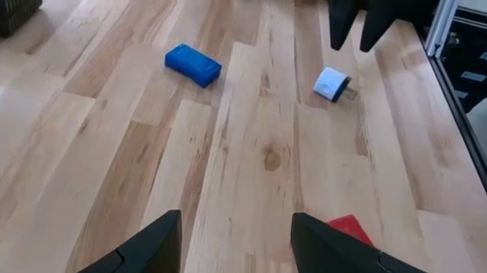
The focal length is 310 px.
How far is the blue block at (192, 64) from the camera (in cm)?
36.6
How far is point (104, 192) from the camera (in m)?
0.272
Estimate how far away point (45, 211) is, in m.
0.254
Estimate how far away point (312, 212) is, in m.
0.296
